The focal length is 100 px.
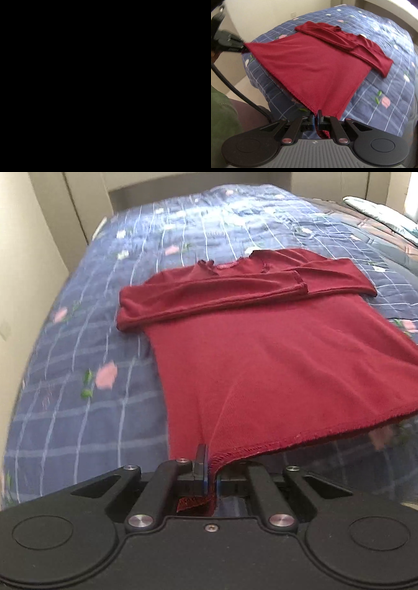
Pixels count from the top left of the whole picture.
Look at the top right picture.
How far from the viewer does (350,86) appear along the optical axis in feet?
0.91

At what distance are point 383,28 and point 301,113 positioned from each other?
2.996 ft

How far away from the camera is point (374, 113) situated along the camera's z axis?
251 mm

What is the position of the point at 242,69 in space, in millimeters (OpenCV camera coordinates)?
(-1067, -302, 1078)

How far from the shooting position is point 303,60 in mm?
297

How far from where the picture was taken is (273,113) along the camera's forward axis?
0.849 feet

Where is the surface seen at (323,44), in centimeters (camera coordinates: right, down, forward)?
(3.4, -19.1, 37.0)

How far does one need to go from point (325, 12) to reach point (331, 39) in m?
0.51

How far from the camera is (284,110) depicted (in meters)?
0.26

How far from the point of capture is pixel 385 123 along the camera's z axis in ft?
0.76

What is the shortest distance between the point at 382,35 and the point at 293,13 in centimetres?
133.5

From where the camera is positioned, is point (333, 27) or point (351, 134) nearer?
point (351, 134)

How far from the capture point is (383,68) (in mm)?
305

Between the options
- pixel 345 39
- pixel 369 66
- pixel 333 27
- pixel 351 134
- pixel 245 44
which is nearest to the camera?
pixel 351 134

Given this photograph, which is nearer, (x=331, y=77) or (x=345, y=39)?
(x=331, y=77)

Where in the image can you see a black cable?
(234,90)

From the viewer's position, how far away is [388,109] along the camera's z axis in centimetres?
25.4

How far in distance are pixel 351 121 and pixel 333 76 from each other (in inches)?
8.46
